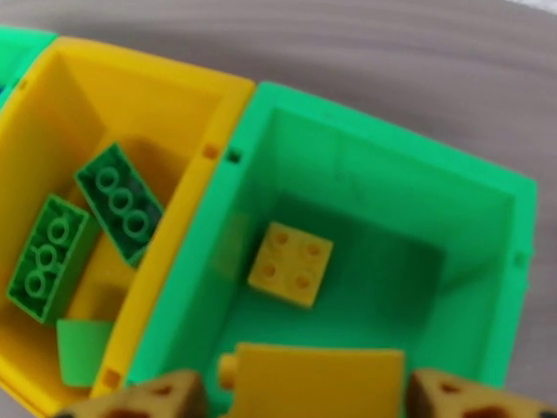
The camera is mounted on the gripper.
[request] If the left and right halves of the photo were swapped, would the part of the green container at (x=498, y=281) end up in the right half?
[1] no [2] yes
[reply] 1
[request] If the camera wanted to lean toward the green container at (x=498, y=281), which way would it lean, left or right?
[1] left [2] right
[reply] 2
